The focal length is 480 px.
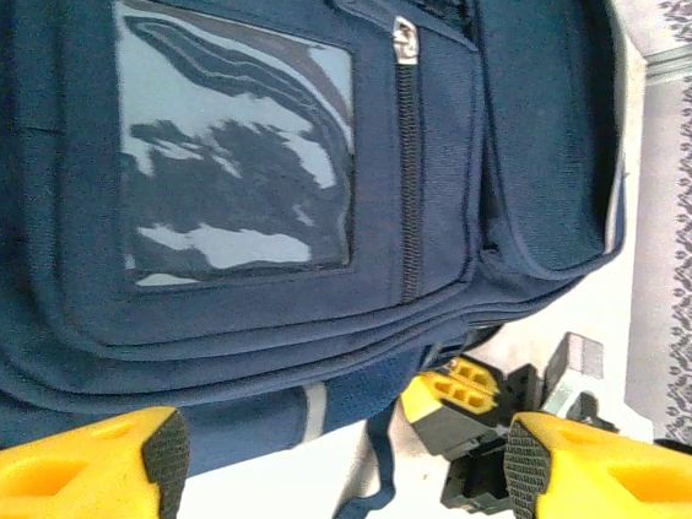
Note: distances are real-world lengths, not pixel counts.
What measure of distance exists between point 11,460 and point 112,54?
10.0cm

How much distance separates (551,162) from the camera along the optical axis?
0.836 feet

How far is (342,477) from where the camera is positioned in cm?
32.2

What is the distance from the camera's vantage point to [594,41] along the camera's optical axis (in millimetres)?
296

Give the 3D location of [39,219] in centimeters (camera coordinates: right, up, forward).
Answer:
(-7.4, 1.0, 11.5)

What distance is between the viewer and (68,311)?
0.390 feet

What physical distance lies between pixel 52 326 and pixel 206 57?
0.09m

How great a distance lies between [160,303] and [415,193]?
104 mm

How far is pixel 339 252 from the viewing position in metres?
0.17

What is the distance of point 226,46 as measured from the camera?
145 mm

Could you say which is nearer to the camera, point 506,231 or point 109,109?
point 109,109

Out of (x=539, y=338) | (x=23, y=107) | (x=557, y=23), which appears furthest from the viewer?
(x=539, y=338)

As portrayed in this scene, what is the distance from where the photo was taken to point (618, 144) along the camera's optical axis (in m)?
0.29

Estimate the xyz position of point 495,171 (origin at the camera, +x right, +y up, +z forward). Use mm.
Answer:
(67, 40, 217)

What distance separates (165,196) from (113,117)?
0.078 ft

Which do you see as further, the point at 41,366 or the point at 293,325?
the point at 293,325

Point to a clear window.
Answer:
(241, 144)

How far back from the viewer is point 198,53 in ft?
0.46
